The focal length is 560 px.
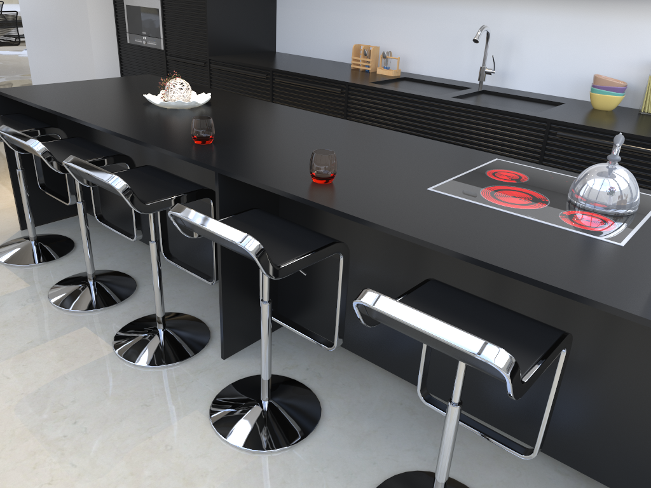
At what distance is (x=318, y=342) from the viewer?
206cm

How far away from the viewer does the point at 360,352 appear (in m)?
2.32

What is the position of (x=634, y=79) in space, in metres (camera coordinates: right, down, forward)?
(1.94, -1.04, 3.54)

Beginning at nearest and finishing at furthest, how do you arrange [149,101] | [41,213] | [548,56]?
[149,101] → [41,213] → [548,56]

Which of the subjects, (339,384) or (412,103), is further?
(412,103)

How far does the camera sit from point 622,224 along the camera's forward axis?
174 centimetres

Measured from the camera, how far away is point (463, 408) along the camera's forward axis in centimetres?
206

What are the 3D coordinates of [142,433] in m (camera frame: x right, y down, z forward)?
(-0.65, 0.67, 2.01)

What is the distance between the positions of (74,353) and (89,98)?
4.67ft

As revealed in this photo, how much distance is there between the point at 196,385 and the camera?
2.26 meters

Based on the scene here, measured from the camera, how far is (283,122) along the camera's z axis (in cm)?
274

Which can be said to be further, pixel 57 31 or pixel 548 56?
pixel 57 31

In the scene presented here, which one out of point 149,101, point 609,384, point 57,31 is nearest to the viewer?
point 609,384

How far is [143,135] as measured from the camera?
7.89 feet

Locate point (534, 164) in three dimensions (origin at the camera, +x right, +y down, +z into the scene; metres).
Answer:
(0.85, -0.33, 2.31)

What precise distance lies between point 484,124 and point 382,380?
1.83m

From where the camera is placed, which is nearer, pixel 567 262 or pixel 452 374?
pixel 567 262

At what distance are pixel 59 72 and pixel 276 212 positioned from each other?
483 centimetres

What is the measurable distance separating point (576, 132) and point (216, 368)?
7.47 ft

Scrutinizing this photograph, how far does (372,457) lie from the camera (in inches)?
77.2

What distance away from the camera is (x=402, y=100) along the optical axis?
3.74 m

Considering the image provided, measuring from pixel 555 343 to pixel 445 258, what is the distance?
63 centimetres

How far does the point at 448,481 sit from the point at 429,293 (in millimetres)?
737
